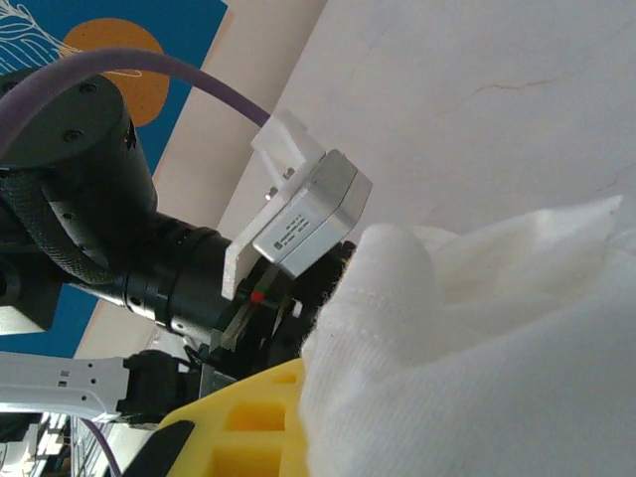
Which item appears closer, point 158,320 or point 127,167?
point 127,167

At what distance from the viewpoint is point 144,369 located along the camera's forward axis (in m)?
0.469

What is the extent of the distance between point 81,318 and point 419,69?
0.709 metres

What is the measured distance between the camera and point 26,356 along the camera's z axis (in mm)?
394

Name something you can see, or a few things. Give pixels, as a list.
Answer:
- cloth (478, 357)

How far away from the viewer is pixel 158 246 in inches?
7.81

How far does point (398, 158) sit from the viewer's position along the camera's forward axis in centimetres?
43.0

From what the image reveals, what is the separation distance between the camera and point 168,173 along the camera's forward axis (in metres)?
0.702

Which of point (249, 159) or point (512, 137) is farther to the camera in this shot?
point (249, 159)

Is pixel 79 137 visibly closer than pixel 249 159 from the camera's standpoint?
Yes

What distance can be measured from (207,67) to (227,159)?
16.5 cm

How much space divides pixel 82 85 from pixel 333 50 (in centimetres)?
51.4

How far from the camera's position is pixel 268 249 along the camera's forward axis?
0.540 ft

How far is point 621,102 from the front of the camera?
0.279 meters

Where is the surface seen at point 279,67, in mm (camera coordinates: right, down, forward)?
(-68, -324, 734)

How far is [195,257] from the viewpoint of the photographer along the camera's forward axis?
7.77 inches

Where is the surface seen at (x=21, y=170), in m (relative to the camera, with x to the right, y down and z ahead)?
(-0.106, -0.024, 0.138)

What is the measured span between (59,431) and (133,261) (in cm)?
120.9
